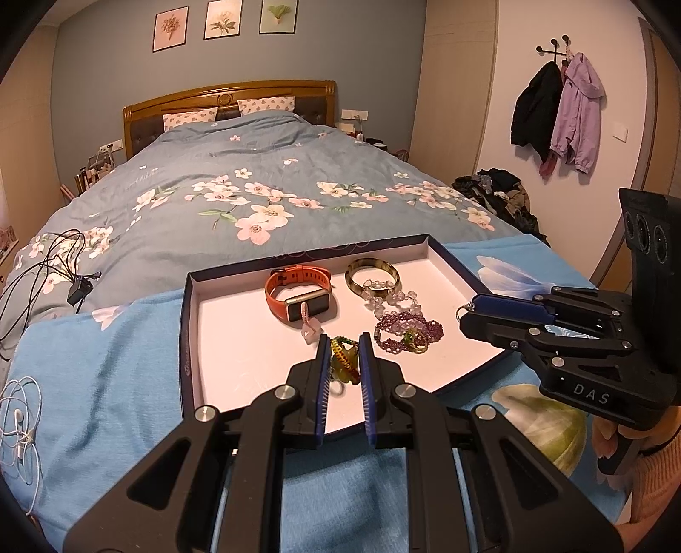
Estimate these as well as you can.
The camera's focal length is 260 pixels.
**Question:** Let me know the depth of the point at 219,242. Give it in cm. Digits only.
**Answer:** 42.6

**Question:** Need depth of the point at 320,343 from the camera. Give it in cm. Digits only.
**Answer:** 11.4

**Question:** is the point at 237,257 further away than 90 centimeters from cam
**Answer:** No

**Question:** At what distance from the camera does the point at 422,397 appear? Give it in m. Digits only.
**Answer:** 0.075

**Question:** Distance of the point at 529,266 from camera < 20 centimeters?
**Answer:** No

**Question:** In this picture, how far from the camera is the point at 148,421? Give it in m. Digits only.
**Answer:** 0.138

